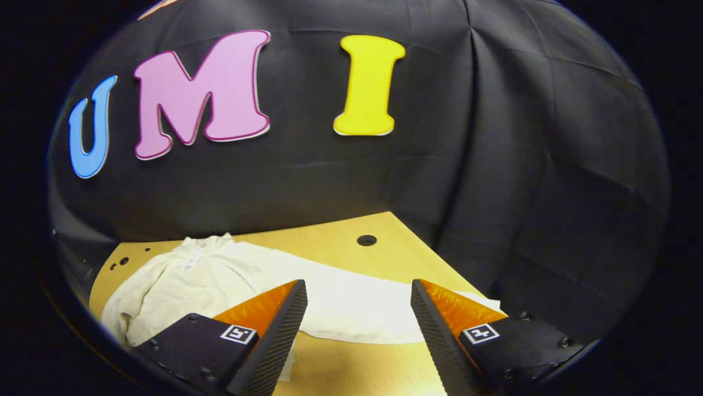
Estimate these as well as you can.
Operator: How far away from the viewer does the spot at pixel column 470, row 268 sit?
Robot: roughly 638 mm
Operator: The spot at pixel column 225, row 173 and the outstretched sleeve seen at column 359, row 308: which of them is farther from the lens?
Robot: the spot at pixel column 225, row 173
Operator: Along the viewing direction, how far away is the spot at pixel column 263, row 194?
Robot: roughly 518 mm
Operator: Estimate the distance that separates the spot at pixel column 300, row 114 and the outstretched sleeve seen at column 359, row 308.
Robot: roughly 477 mm
